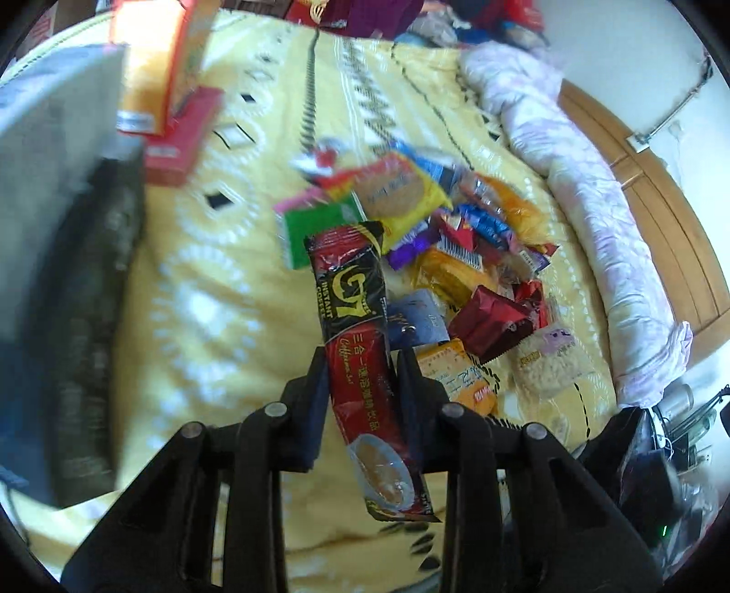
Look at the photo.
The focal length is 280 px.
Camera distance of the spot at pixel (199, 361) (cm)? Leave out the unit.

13.7

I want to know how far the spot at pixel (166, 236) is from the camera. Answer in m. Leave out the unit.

0.161

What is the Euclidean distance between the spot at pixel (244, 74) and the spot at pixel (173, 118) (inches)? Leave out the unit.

8.9

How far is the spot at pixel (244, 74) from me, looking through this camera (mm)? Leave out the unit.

308

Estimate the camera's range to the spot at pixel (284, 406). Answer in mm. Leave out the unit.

81

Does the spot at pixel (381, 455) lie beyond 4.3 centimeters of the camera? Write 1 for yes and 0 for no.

1

